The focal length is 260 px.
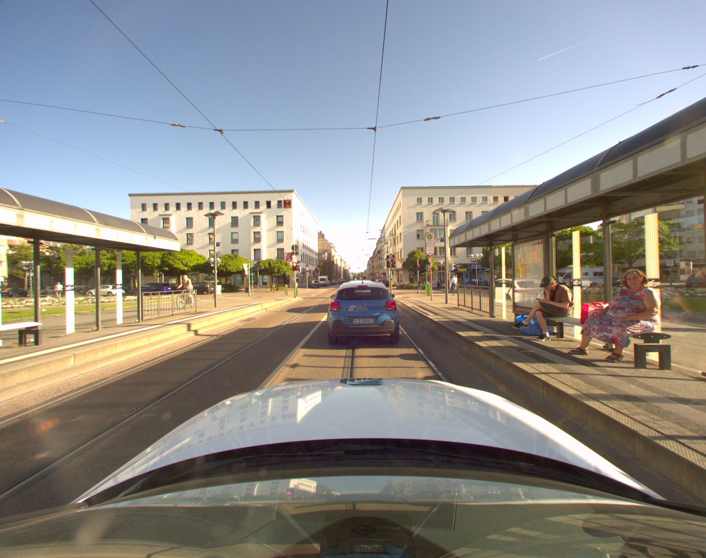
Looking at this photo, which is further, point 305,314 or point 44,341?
point 305,314

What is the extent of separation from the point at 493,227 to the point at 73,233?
28.3ft

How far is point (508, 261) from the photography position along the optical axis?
7.25 metres

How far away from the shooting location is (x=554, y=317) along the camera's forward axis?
198 inches

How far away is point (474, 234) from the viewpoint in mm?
6534

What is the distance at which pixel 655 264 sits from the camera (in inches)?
149

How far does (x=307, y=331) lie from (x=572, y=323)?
20.1 feet

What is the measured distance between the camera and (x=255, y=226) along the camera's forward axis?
48277 millimetres

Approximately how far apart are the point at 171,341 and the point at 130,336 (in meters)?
0.84

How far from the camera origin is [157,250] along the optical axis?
8442 mm

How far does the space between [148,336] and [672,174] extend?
9.72 metres

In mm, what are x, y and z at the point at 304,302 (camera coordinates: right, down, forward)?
(-3628, 1715, 18117)

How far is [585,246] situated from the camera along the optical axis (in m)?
36.4

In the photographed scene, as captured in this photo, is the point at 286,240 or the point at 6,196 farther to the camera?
the point at 286,240

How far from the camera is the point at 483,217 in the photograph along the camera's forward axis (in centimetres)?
635

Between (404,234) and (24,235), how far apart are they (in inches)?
1807

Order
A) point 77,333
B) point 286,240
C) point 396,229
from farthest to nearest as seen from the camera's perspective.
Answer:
point 396,229
point 286,240
point 77,333

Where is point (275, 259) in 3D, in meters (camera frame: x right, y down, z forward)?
(-15.07, -3.19, 48.48)

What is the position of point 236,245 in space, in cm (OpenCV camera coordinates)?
(-2236, -569, 4853)

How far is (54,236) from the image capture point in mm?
6157

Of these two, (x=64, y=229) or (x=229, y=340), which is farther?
(x=229, y=340)

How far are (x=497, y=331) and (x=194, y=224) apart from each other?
55.2 meters

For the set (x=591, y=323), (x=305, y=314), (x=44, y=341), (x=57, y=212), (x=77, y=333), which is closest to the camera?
(x=591, y=323)
